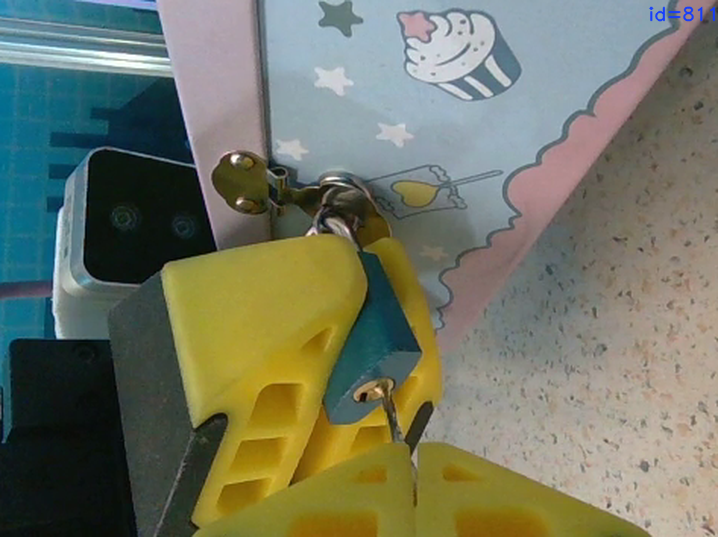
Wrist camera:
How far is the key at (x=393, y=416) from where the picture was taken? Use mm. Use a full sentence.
Seen from the camera, the key at (x=393, y=416) lies at a depth of 118mm.
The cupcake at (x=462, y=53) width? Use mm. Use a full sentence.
Side to side, the width of the cupcake at (x=462, y=53) is about 17mm.
